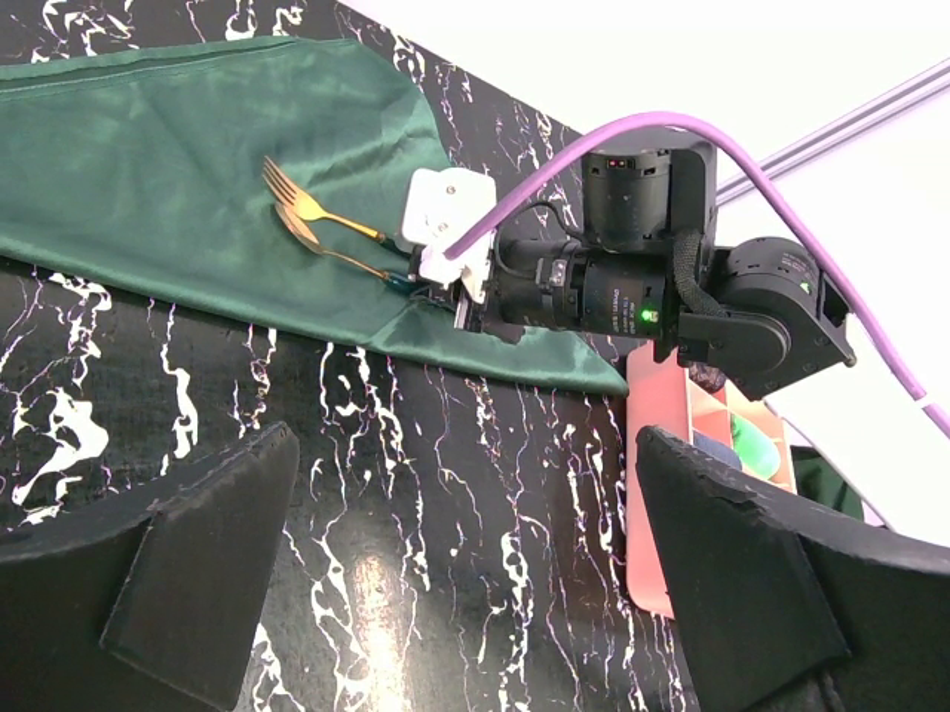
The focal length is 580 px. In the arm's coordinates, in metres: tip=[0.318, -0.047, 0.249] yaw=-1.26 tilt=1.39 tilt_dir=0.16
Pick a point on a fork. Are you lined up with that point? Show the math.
Fork: pixel (278, 181)
Going straight down, the gripper lands at: (184, 545)
Gap right in the picture ≈ 0.004 m
Gap up in the picture ≈ 0.258 m
Picture right, in the arm's axes = (cos(yaw), sin(yaw)) = (cos(-1.26), sin(-1.26)) = (0.306, -0.952)
Picture up, in the arm's axes = (-sin(yaw), cos(yaw)) = (0.952, 0.306)
Move = gap right · picture right + gap up · picture up = 0.004 · (0.306, -0.952) + 0.258 · (0.952, 0.306) = (0.247, 0.075) m
Goal = tip + move = (0.318, -0.047) + (0.247, 0.075) = (0.565, 0.028) m
Distance to move = √(0.247² + 0.075²) = 0.258 m
Lined up (within 0.02 m)? 0.258 ≥ 0.02, so no
